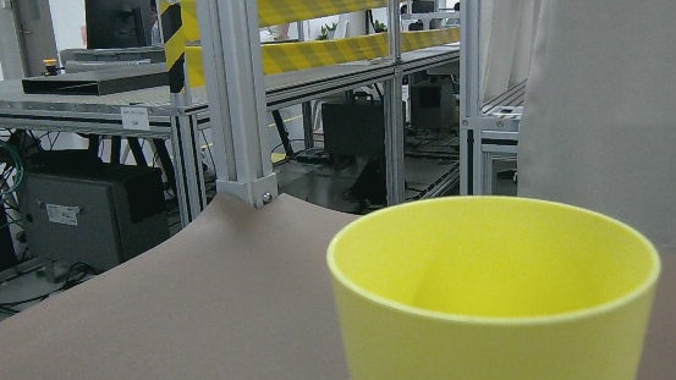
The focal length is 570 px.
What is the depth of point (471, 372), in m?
0.123
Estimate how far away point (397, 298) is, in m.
0.179
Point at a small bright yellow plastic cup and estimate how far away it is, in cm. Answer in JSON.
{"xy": [517, 375], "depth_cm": 12.1}
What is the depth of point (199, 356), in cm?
26.8
